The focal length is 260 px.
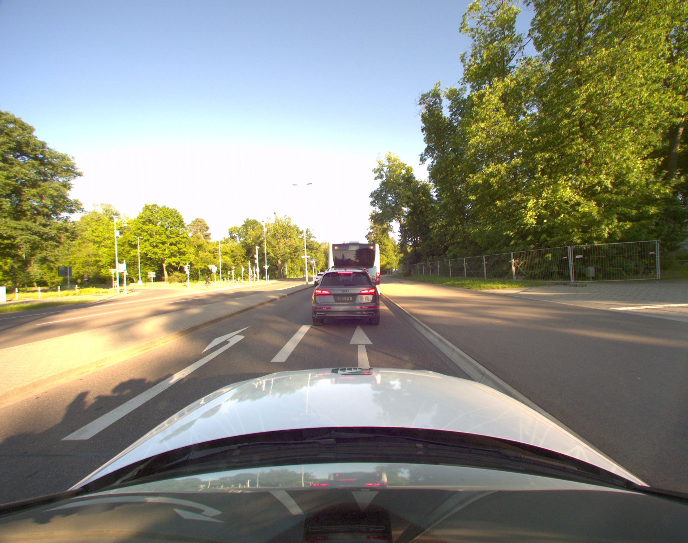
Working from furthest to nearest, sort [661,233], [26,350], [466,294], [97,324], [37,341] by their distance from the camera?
[661,233] → [466,294] → [97,324] → [37,341] → [26,350]

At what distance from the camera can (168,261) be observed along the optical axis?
6620 cm

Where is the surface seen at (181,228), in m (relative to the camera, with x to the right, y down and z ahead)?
(-46.46, -11.28, 71.73)

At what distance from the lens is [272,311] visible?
996cm

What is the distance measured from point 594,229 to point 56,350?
21.5 metres

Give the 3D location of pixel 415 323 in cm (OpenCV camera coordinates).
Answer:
(183, 144, 704)

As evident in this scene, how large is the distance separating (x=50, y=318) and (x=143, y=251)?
67600 millimetres

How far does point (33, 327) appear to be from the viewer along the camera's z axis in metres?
7.92

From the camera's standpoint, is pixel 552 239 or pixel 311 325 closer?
pixel 311 325

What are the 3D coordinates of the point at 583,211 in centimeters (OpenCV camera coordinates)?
(1231, -300, 1352)

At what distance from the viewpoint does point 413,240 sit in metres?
47.5

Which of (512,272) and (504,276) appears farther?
(504,276)

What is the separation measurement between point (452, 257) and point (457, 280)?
795cm

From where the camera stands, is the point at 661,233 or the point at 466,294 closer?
the point at 466,294

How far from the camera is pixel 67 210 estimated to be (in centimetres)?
2874

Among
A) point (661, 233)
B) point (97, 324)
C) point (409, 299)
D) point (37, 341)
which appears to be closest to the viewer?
point (37, 341)

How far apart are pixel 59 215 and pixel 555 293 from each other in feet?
140

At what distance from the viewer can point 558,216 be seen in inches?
633

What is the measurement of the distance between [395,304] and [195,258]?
7982 centimetres

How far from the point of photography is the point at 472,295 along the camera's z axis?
464 inches

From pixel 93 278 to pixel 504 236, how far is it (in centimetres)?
9382

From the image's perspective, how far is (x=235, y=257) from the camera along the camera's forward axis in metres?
79.7

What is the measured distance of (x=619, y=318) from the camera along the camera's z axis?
226 inches
